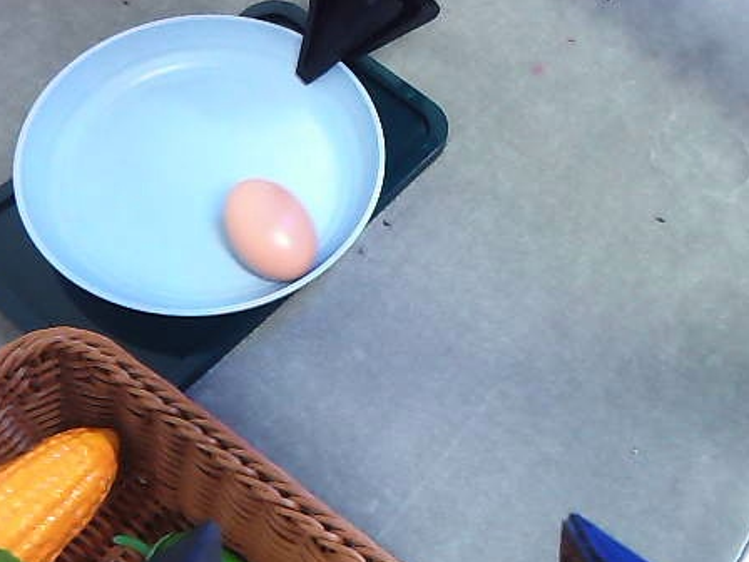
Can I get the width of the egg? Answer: 4.8 centimetres
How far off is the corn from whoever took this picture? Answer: 31.7 centimetres
